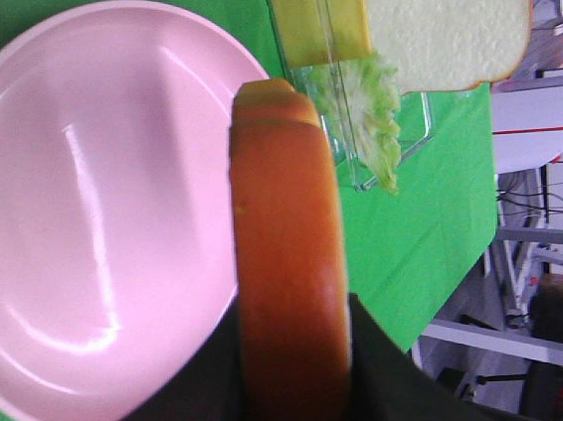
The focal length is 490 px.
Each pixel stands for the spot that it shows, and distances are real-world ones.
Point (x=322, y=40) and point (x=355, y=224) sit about 175 mm from each other.
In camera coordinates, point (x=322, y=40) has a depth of 322 mm.
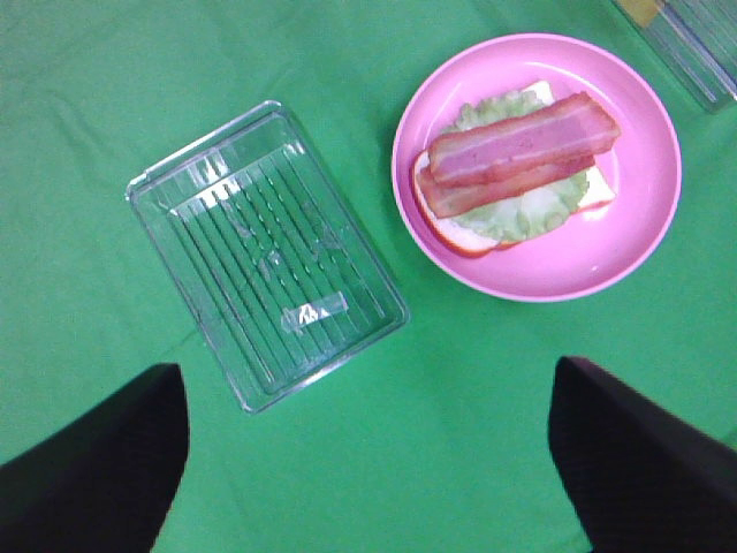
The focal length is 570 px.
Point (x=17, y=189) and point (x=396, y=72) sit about 326 mm from each other.
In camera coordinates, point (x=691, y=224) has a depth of 438 mm.
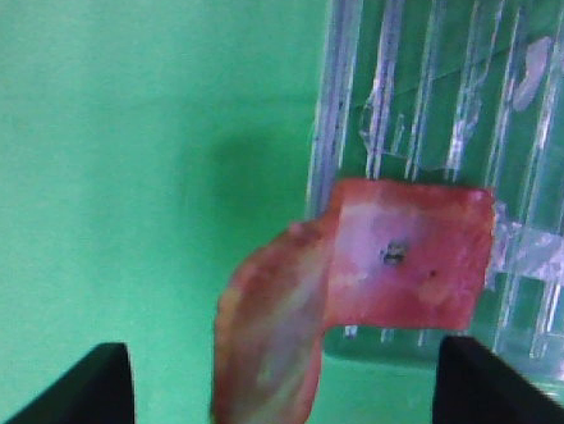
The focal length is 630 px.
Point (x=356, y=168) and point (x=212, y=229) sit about 45 mm from each other.
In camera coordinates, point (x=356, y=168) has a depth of 177 mm.
